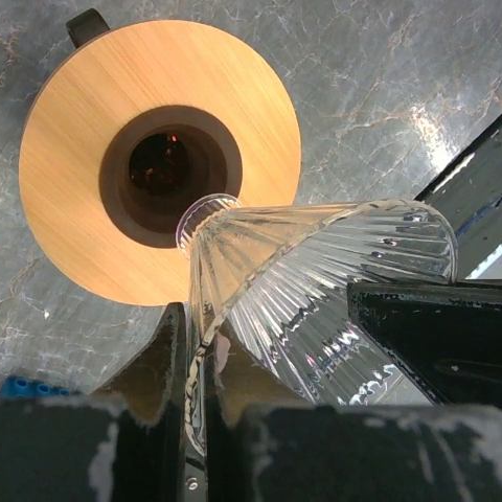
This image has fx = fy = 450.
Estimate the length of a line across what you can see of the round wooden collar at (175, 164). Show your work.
Actual size: about 11.8 cm
Edges: (21, 143), (298, 182)
Size in the image = sqrt((298 - 21)^2 + (182 - 143)^2) = 280 px
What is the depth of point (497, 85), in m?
0.348
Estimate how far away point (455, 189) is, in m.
0.381
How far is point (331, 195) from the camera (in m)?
0.338
